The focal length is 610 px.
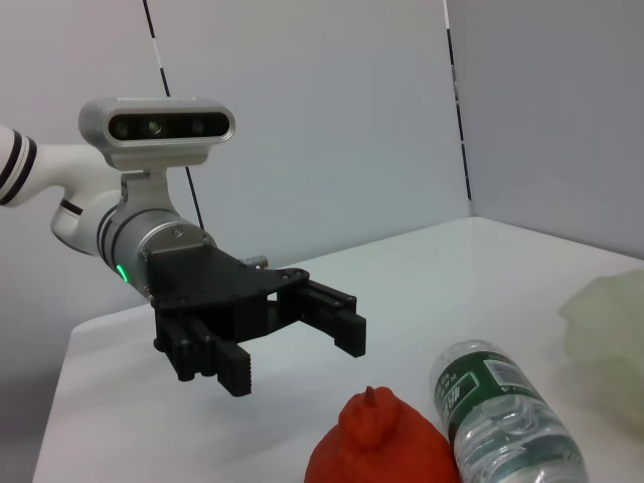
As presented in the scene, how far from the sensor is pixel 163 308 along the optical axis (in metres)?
0.307

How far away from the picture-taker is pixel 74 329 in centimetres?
76.9

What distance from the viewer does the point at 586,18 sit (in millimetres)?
635

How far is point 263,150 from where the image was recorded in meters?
0.845

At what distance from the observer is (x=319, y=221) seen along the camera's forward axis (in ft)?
2.911

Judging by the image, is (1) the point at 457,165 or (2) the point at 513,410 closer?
(2) the point at 513,410

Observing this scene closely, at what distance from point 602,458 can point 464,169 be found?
62.0 cm

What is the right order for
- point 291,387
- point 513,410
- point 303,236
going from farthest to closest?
point 303,236
point 291,387
point 513,410

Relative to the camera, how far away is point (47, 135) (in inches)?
30.20

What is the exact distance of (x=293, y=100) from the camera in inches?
33.09

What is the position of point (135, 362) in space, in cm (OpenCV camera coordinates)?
(-19.7, 12.2, 62.6)

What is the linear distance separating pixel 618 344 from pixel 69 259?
0.648 metres

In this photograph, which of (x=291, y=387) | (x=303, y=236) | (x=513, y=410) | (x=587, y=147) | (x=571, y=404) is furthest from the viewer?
(x=303, y=236)

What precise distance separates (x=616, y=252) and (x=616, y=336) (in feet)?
0.905

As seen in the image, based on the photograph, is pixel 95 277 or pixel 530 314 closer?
pixel 530 314

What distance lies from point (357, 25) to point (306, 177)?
0.718 feet

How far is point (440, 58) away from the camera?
0.882 meters

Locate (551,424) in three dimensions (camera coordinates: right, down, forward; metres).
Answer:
(0.112, 0.091, 0.310)

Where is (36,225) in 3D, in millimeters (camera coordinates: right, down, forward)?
(-366, -22, 772)

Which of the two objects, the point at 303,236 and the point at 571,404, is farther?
the point at 303,236

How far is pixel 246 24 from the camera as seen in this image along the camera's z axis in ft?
2.642

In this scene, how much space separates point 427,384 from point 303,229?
44.5 cm

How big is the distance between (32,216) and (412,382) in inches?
21.28
